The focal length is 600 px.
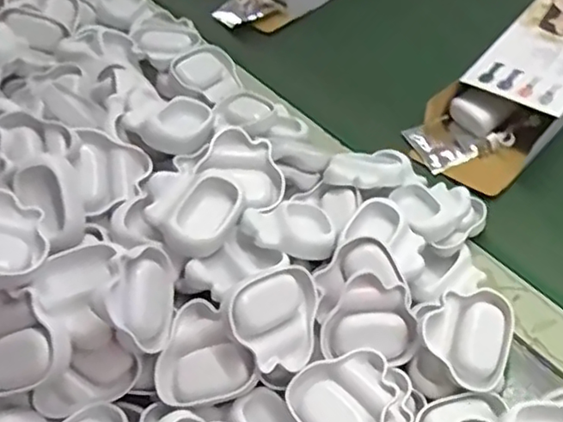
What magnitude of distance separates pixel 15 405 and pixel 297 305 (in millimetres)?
170

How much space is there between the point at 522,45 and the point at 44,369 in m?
0.44

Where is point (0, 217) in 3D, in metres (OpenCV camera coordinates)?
(-0.160, 0.004, 0.389)

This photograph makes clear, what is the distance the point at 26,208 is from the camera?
39.5 cm

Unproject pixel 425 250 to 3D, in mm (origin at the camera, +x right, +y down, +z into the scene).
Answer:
(110, 30, 444)

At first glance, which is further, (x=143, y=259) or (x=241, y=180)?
(x=241, y=180)

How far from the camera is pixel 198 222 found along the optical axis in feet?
1.34

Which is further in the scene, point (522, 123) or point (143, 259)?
point (522, 123)

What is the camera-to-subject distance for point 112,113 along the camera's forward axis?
1.524 feet

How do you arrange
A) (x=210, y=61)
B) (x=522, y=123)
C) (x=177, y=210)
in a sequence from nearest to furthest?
(x=177, y=210), (x=522, y=123), (x=210, y=61)

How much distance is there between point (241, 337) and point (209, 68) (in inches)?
11.86

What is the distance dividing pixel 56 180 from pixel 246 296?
14.8 centimetres

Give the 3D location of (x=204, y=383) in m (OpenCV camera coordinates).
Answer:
(-0.044, 0.104, 0.374)

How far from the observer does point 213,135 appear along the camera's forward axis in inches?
17.96

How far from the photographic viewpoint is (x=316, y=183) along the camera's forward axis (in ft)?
1.53

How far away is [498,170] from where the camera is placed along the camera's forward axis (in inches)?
19.40

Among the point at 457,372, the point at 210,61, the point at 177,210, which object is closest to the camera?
the point at 457,372

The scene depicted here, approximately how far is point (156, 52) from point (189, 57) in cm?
3.1

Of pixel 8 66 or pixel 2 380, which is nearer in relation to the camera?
pixel 2 380

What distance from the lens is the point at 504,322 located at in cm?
37.1

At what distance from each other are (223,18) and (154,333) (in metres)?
0.44

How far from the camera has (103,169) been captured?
0.45m

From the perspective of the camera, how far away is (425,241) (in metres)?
0.43
